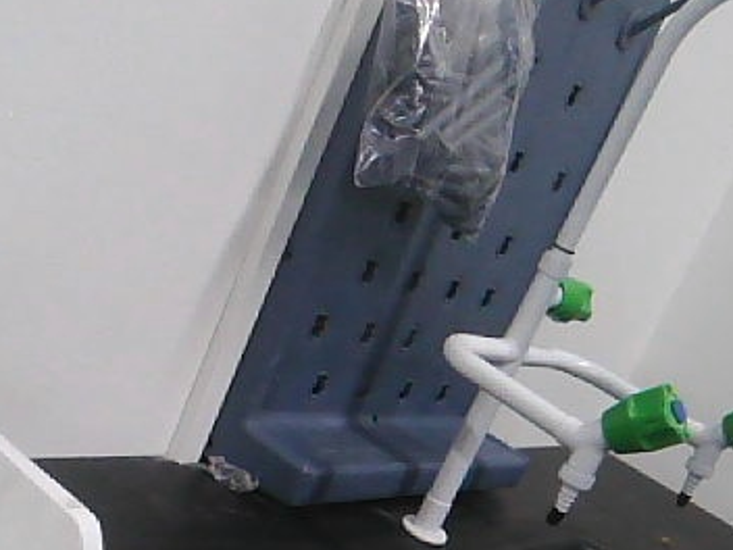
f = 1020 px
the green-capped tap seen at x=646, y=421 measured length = 5 cm.
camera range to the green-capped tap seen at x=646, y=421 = 67 cm.
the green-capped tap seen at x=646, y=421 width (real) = 4 cm.
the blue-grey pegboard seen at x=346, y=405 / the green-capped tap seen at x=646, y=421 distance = 36 cm.
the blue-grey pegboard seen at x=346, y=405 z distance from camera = 95 cm.
